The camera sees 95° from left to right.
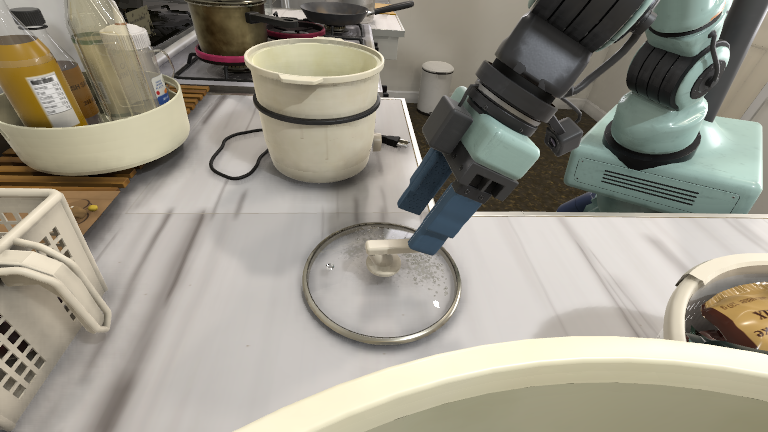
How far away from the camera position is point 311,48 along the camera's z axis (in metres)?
0.559

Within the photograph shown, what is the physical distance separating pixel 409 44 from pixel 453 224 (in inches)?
112.04

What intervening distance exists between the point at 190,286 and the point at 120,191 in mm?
229

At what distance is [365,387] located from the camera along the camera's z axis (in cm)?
5.4

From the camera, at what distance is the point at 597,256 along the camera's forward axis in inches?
18.01

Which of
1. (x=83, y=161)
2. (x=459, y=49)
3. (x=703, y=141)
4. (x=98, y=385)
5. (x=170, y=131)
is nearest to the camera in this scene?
(x=98, y=385)

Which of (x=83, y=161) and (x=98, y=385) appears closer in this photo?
(x=98, y=385)

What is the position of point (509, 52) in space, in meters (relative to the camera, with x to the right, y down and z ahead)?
(0.089, -0.116, 0.251)

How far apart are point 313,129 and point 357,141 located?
2.72 inches

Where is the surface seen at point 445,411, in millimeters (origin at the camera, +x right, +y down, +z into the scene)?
(11, 34, 61)

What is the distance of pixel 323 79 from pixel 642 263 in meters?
0.462

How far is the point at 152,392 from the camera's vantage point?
29.2cm

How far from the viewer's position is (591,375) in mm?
63

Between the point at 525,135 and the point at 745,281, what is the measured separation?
210 mm

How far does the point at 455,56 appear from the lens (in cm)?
288.3

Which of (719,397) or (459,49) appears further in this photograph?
(459,49)

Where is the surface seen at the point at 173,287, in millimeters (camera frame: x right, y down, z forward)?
(-224, 76, 375)

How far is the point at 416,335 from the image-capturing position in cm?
33.9

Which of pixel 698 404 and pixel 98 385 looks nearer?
pixel 698 404

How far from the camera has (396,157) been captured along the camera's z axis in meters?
0.622

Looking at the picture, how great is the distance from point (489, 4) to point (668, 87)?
2.545 m

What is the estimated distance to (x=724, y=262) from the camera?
26.3 cm

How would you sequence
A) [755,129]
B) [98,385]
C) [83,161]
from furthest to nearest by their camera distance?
1. [755,129]
2. [83,161]
3. [98,385]
